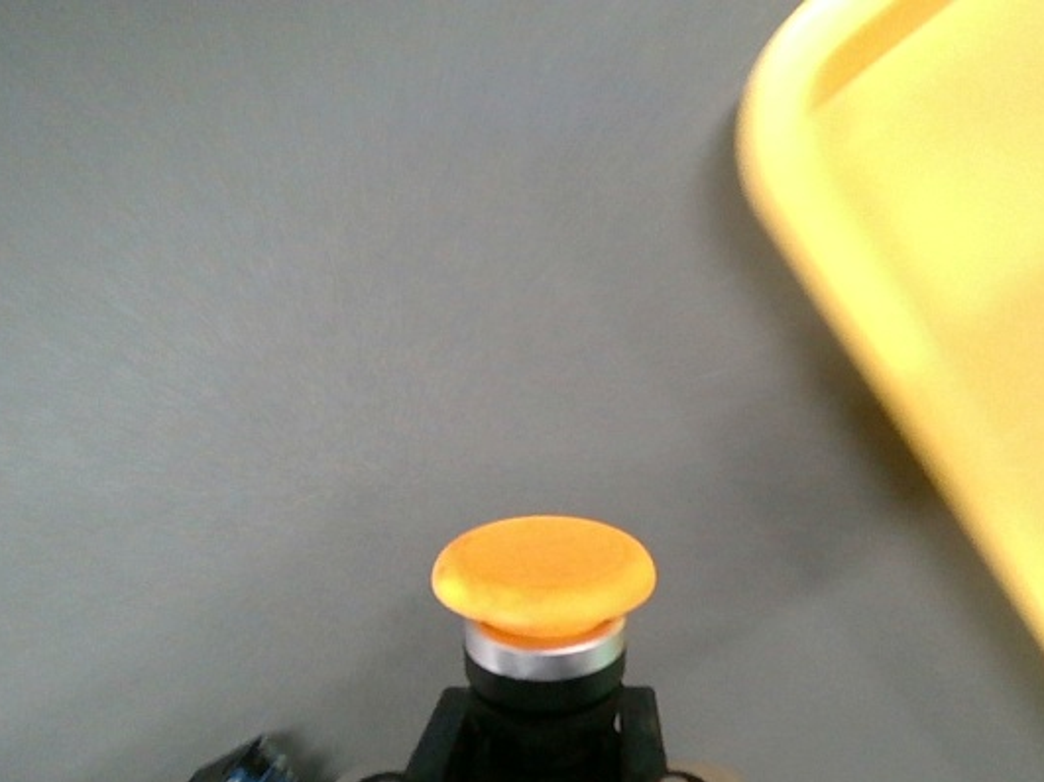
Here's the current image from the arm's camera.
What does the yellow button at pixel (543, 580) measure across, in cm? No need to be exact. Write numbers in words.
Four centimetres.
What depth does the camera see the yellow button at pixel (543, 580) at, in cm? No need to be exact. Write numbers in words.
Thirteen centimetres.
